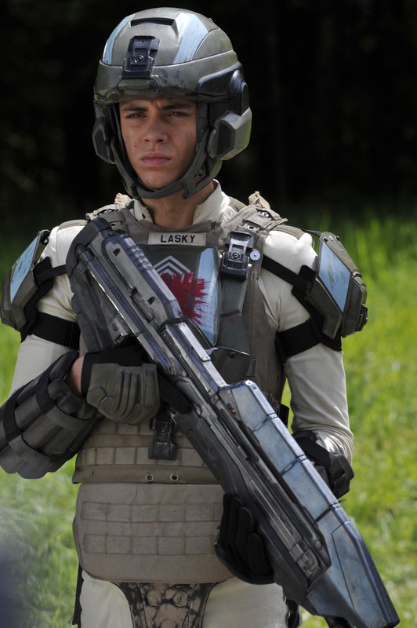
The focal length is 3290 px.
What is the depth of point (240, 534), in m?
4.750
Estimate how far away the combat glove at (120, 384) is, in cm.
480.0
